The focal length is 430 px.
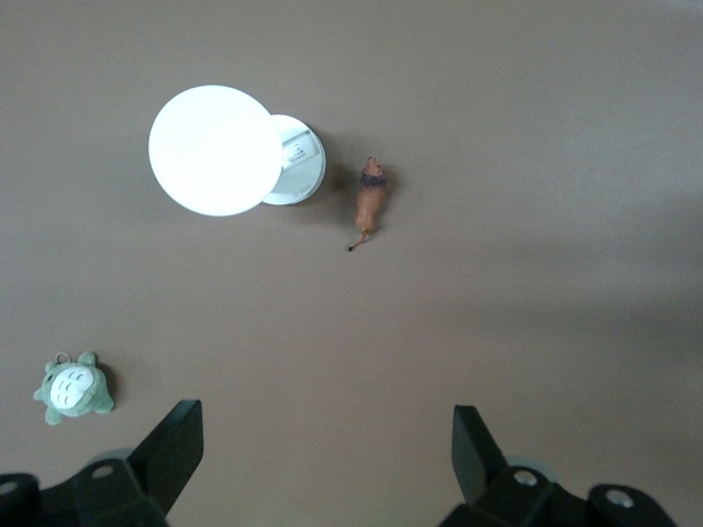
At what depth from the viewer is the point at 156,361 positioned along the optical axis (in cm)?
65.9

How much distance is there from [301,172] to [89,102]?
33.0cm

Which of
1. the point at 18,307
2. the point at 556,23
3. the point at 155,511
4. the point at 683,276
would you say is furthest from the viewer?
the point at 18,307

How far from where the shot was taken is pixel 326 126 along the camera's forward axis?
0.585 m

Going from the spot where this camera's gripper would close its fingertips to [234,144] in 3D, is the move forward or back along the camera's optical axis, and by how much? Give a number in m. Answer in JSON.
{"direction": "forward", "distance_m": 0.215}

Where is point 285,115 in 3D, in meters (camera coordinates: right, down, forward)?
(-0.091, -0.199, 0.554)

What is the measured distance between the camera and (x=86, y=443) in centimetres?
69.3

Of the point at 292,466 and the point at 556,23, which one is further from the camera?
the point at 292,466

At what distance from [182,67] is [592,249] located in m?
0.620

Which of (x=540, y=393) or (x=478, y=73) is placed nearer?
(x=478, y=73)

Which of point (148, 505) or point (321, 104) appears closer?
point (148, 505)

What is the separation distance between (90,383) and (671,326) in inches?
33.12

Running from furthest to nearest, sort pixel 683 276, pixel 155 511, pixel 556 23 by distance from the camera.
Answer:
pixel 683 276
pixel 556 23
pixel 155 511

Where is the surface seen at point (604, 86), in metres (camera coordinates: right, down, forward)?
(0.325, -0.237, 0.549)

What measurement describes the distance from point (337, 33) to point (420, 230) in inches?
11.24

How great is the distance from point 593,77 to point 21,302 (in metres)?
0.892

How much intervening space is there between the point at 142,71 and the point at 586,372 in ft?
2.499

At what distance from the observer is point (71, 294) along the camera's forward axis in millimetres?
652

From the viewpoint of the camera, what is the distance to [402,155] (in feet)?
1.912

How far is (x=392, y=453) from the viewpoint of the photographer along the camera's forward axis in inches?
25.68

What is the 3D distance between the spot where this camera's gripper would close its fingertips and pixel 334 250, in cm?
45.5

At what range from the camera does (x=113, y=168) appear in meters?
0.616

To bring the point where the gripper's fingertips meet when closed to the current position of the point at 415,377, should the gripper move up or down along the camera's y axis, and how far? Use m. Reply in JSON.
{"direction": "down", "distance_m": 0.099}

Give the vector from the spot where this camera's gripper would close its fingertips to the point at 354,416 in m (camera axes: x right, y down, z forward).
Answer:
(0.009, 0.164, 0.483)

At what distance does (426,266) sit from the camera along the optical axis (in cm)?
60.3

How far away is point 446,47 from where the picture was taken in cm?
55.7

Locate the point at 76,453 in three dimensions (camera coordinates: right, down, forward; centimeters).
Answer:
(-46.0, 30.7, 69.7)
